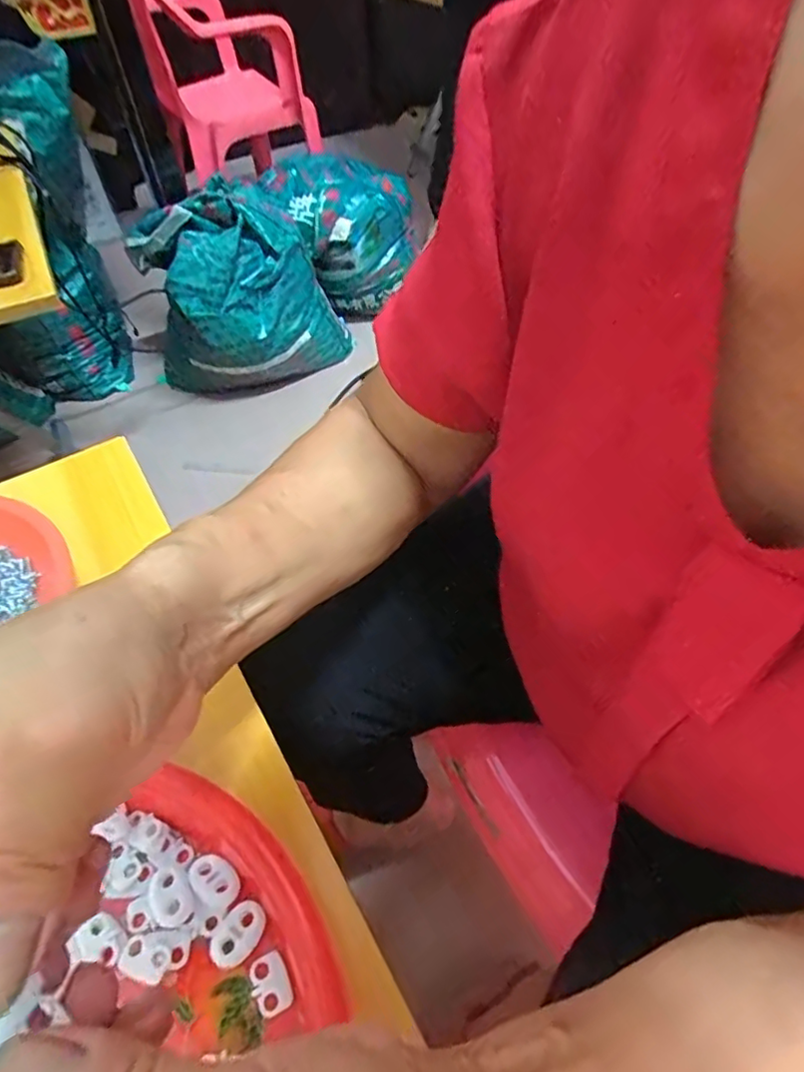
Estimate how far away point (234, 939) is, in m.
0.224
